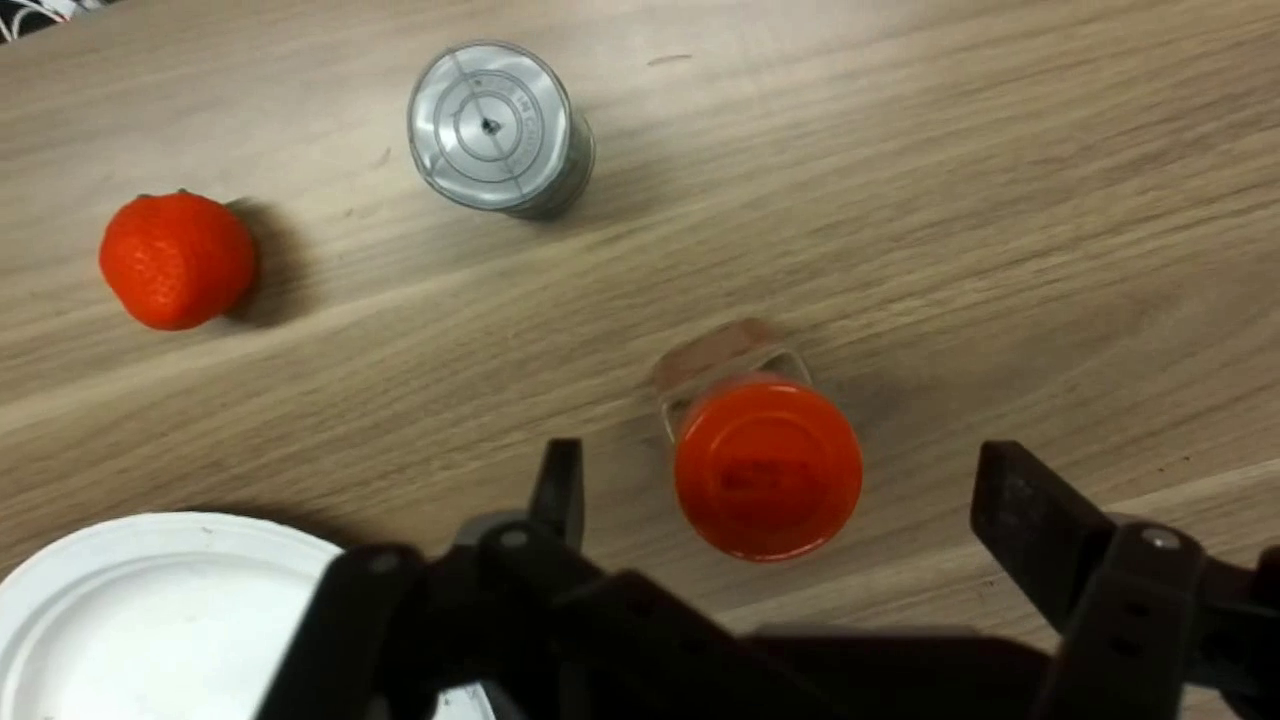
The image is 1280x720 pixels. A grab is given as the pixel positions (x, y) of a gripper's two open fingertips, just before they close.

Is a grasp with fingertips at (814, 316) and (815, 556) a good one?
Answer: Yes

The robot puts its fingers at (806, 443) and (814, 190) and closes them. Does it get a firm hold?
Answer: No

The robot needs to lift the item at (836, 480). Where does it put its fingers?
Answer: [[642, 494], [870, 389]]

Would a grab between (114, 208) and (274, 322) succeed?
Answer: Yes

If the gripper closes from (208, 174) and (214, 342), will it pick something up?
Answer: Yes

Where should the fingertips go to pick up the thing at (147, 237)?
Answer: [[188, 161], [214, 354]]

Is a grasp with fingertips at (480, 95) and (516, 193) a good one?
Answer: No

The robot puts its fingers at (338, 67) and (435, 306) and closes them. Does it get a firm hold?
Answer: No

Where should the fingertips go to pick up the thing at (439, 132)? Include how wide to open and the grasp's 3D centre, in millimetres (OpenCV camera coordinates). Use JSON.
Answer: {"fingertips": [[453, 233], [569, 45]], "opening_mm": 68, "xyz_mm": [-42, -70, 228]}

